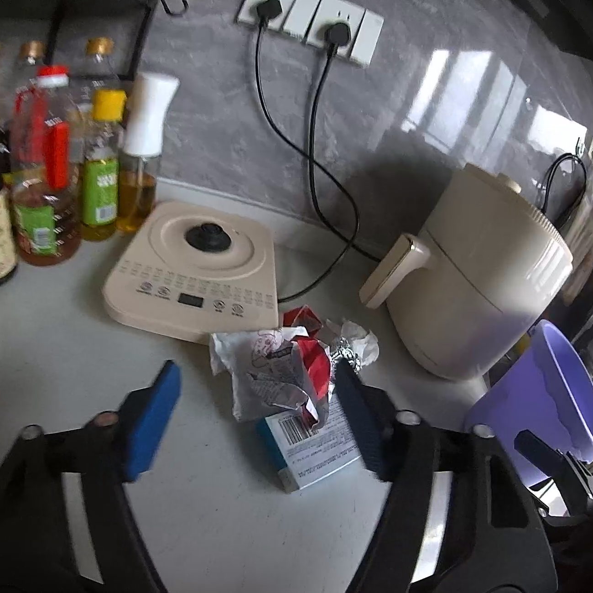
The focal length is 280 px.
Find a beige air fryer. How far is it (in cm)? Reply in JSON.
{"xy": [465, 287], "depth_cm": 25.3}
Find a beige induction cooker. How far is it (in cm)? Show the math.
Position in the image: (196, 273)
Edges: (122, 255), (275, 294)
Apparent span = √((275 - 122)² + (294 - 255)²) = 158 px
True span ≈ 16.8 cm
Depth = focal length · true span / apparent span = 280 · 16.8 / 158 = 29.8 cm
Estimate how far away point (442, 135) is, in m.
0.308
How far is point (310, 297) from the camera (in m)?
0.359
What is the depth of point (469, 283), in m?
0.248
